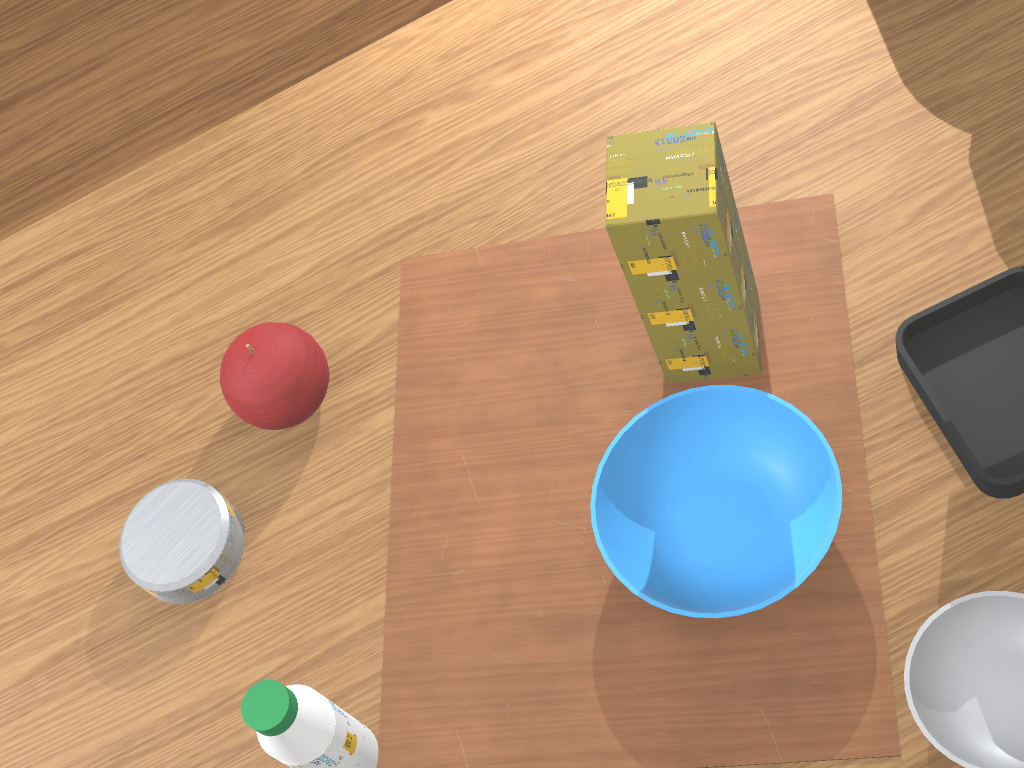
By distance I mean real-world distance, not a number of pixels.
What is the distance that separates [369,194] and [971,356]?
482 millimetres

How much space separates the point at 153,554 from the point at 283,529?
0.09m

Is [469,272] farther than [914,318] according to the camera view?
Yes

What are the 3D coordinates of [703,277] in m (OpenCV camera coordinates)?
(0.116, -0.065, 0.880)

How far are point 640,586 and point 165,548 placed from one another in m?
0.34

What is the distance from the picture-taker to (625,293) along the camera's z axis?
3.437 feet

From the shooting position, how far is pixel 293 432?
42.26 inches

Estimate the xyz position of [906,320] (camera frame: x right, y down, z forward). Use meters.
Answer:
(0.259, -0.042, 0.954)

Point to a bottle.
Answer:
[306, 728]

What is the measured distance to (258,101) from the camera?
2.28 meters

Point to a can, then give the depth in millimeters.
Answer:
(182, 541), 1014 millimeters

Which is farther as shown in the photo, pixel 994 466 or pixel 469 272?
pixel 469 272

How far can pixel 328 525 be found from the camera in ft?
3.38

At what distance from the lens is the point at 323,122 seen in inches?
47.53

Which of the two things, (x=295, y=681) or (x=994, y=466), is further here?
(x=295, y=681)

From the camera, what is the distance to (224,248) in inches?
46.21

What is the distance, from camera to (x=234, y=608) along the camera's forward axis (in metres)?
1.02

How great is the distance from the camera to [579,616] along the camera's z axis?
0.94 m

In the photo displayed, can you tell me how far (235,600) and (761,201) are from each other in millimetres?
473
